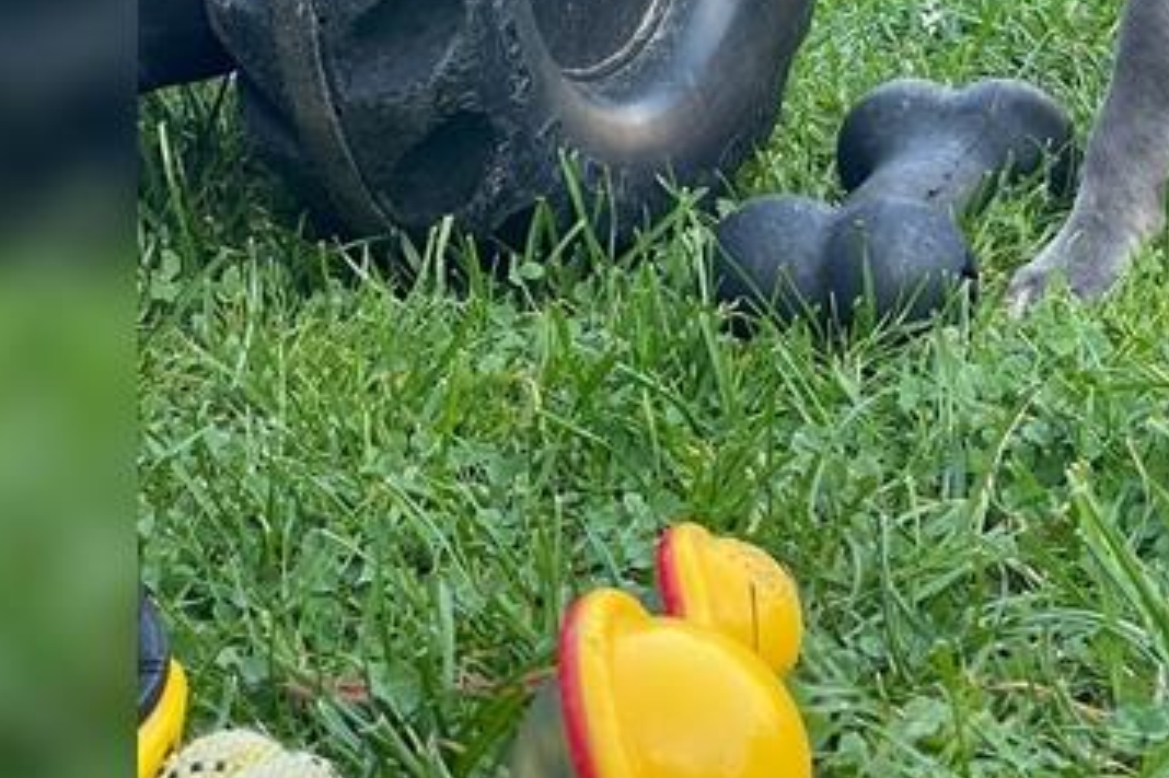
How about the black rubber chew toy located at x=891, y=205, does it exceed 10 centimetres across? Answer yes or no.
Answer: no
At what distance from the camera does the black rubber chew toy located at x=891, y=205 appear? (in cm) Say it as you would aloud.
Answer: one hundred fifteen centimetres
